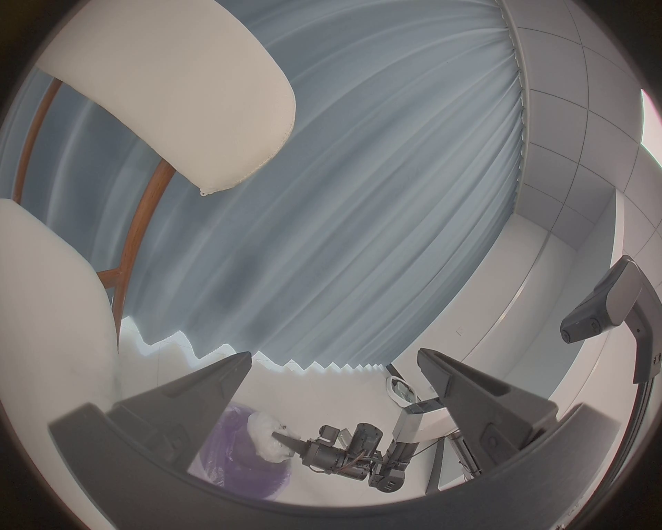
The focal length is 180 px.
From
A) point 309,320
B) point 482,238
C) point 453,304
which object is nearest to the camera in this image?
point 309,320

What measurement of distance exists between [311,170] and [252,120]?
37.6cm

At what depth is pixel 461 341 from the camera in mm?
1656

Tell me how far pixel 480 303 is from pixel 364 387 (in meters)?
1.584

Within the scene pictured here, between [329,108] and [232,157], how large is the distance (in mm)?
332

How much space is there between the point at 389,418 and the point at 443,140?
1798mm

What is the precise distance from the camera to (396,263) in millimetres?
809

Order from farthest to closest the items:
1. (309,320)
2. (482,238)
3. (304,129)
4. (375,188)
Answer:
(482,238) → (309,320) → (375,188) → (304,129)

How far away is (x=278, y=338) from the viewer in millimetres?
797

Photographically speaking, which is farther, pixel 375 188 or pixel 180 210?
pixel 375 188

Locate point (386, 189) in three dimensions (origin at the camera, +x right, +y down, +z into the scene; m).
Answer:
(0.196, -0.276, 0.595)

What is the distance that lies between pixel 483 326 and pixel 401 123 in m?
2.174

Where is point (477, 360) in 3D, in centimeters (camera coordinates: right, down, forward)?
(160.1, 103.0, 147.3)

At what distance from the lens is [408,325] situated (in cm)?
140.3

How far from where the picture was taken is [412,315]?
1313 mm

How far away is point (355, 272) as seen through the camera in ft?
2.428

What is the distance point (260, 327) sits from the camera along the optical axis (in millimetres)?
657

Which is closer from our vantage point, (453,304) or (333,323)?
(333,323)

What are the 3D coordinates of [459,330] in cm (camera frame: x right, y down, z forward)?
(146.1, 73.0, 170.3)

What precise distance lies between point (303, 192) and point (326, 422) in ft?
3.421

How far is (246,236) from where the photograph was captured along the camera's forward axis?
1.580 feet

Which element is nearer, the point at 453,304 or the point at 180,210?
the point at 180,210

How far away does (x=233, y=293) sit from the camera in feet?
1.589
